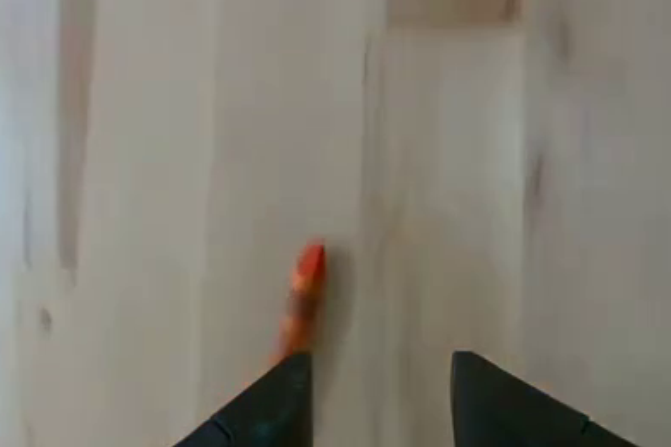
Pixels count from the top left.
sideways alignment to the orange crayon at (298, 302)	Left: 0.8 inches
the orange crayon at (298, 302) along-axis offset from the jaw tips	1.8 inches
